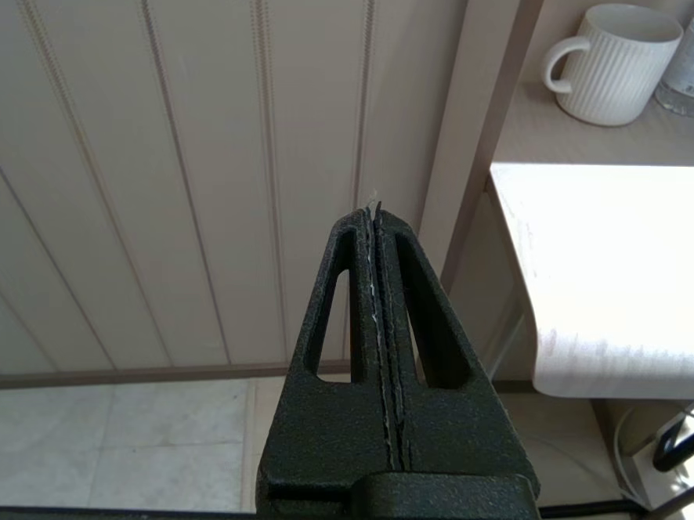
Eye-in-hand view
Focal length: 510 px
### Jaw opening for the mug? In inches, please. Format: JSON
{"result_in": 3.9}

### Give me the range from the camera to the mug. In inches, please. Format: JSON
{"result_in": 20.3}

